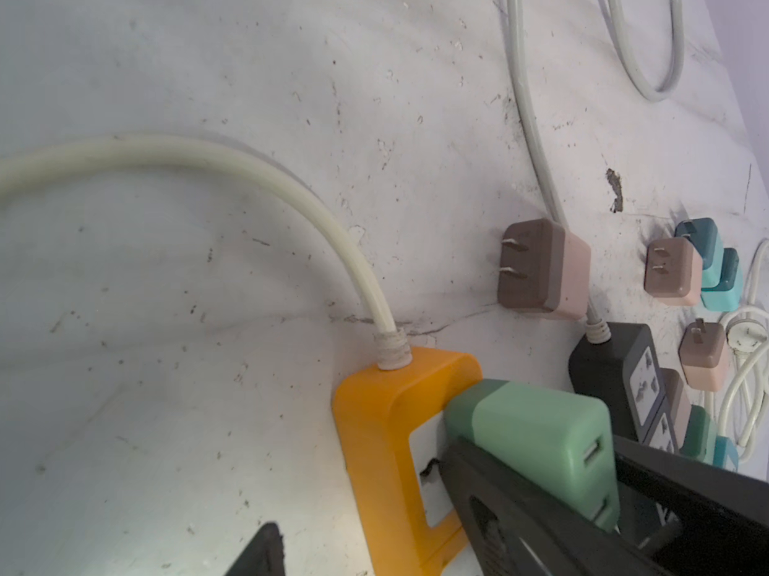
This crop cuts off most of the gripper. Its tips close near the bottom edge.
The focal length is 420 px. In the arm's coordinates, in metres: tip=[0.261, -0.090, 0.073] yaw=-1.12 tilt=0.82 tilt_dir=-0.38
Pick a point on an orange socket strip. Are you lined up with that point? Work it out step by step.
Orange socket strip: pixel (386, 405)
Where the gripper would land, going straight down: (277, 480)
Gap right in the picture ≈ 0.022 m
Gap up in the picture ≈ 0.025 m
Picture right, in the arm's axes = (cos(yaw), sin(yaw)) = (cos(-1.12), sin(-1.12)) = (0.436, -0.900)
Picture up, in the arm's axes = (-sin(yaw), cos(yaw)) = (0.900, 0.436)
Move = gap right × picture right + gap up × picture up = 0.022 × (0.436, -0.900) + 0.025 × (0.900, 0.436) = (0.032, -0.009) m
Target = tip + move = (0.261, -0.090) + (0.032, -0.009) = (0.293, -0.099) m
Length of the move = √(0.032² + (-0.009)²) = 0.033 m
Lined up (within 0.02 m)? 0.033 ≥ 0.02, so no
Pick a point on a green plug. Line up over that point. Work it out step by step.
Green plug: pixel (544, 429)
Where the gripper would land, going straight down: (277, 480)
Gap right in the picture ≈ 0.046 m
Gap up in the picture ≈ 0.022 m
Picture right, in the arm's axes = (cos(yaw), sin(yaw)) = (cos(-1.12), sin(-1.12)) = (0.436, -0.900)
Picture up, in the arm's axes = (-sin(yaw), cos(yaw)) = (0.900, 0.436)
Move = gap right × picture right + gap up × picture up = 0.046 × (0.436, -0.900) + 0.022 × (0.900, 0.436) = (0.040, -0.032) m
Target = tip + move = (0.261, -0.090) + (0.040, -0.032) = (0.301, -0.122) m
Length of the move = √(0.040² + (-0.032)²) = 0.051 m
Lined up to begin with (within 0.02 m)? 0.051 ≥ 0.02, so no
